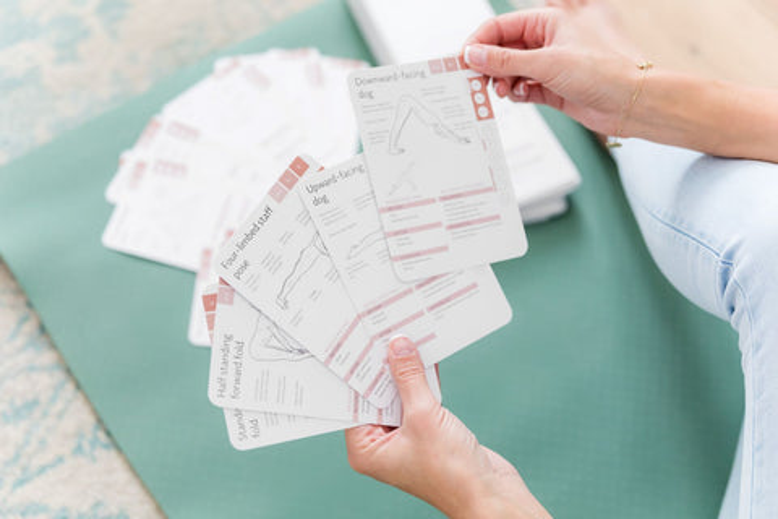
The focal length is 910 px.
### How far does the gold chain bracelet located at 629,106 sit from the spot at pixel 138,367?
They're about 368 millimeters apart.

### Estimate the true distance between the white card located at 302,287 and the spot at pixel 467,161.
My estimate is 120 millimeters.

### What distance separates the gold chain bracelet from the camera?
Approximately 513 millimeters.

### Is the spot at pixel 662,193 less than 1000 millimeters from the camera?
Yes.

